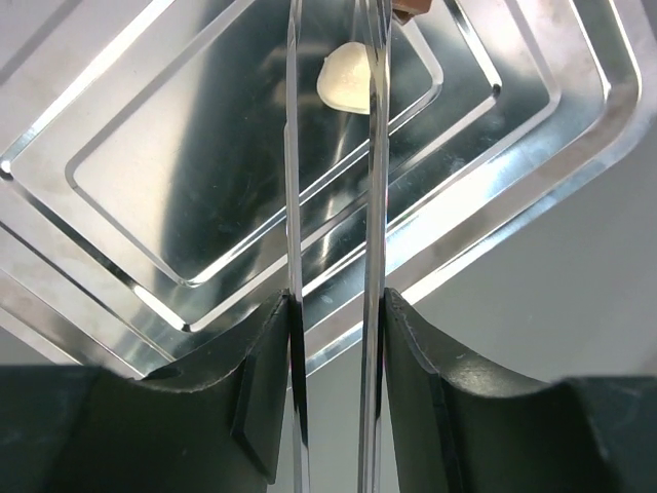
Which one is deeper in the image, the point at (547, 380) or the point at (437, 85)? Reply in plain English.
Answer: Farther: the point at (547, 380)
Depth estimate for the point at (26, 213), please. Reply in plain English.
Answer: About 0.204 m from the camera.
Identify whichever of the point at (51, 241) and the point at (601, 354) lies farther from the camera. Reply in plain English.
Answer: The point at (601, 354) is further away.
